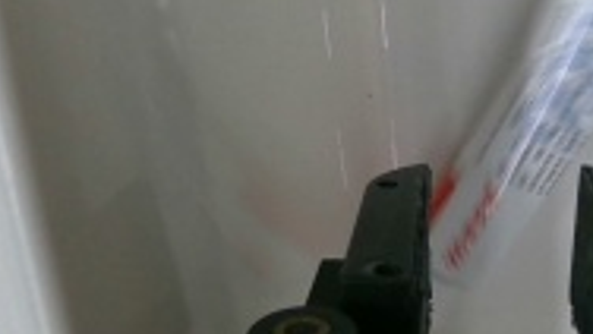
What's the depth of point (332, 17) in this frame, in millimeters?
177 mm.

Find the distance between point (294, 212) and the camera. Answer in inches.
7.6 in.

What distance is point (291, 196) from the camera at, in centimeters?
19.3 cm.

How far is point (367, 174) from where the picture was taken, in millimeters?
186 mm.

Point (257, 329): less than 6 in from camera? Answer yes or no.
Yes.

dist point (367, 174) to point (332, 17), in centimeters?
4.2 cm.

